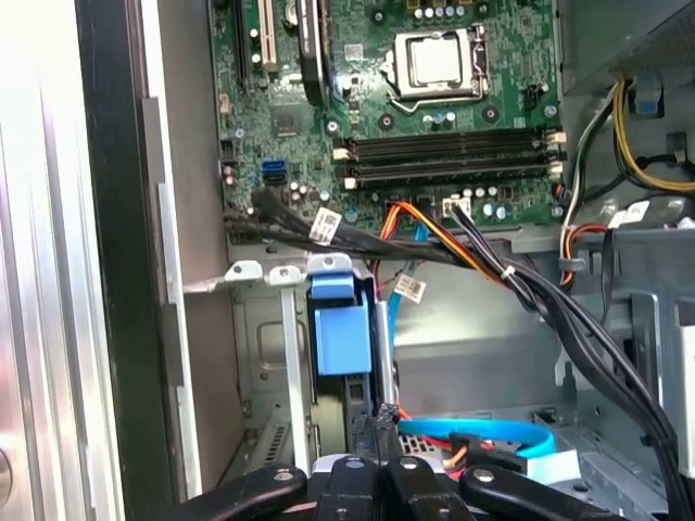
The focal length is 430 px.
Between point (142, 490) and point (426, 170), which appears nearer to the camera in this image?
point (142, 490)

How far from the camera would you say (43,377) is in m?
0.33

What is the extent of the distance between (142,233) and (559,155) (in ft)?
0.87

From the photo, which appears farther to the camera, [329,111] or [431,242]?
[329,111]

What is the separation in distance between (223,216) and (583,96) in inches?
11.05

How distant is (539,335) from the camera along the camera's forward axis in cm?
33.1

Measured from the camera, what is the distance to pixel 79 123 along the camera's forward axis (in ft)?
1.06

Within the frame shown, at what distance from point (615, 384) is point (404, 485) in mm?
153

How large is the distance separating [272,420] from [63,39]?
32.7cm

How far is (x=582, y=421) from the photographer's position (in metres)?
0.31

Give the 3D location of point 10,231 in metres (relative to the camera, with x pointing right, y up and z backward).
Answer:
(-0.258, 0.026, -0.325)

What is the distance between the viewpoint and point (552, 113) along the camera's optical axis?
0.31 m

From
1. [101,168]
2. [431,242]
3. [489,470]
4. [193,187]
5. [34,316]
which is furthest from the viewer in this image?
[34,316]

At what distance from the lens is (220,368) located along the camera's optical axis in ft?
0.91

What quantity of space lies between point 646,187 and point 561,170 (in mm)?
53

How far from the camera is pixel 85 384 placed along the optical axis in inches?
12.99

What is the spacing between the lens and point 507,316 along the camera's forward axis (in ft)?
1.08

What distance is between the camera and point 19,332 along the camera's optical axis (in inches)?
12.87

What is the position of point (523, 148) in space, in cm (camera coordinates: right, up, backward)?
(12.5, 8.3, -30.2)

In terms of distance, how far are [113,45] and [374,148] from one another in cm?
18.0

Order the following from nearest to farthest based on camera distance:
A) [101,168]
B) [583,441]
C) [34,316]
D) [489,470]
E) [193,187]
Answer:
[489,470] < [101,168] < [193,187] < [583,441] < [34,316]

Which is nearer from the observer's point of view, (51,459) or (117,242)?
(117,242)

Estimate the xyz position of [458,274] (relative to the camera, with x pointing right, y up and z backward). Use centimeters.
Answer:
(8.5, -0.7, -32.9)
